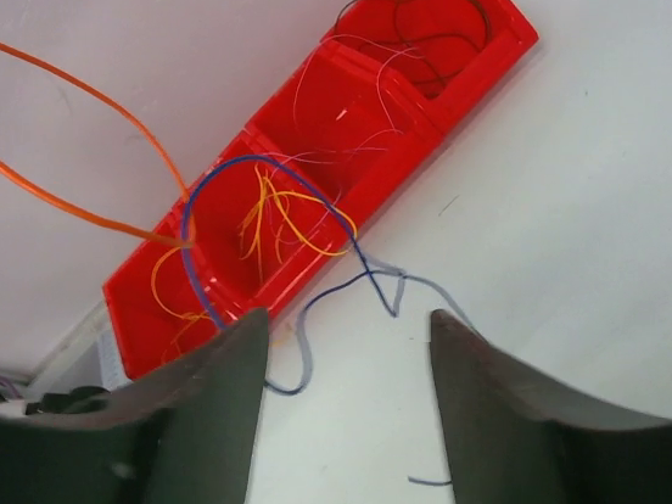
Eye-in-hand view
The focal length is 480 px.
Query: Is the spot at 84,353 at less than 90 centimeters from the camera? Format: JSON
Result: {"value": true}
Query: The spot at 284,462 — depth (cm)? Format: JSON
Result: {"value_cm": 39.6}
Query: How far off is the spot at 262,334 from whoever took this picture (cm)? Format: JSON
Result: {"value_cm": 13.9}
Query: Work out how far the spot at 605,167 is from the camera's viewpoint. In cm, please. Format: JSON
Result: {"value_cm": 35.4}
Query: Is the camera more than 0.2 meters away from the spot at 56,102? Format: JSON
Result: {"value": true}
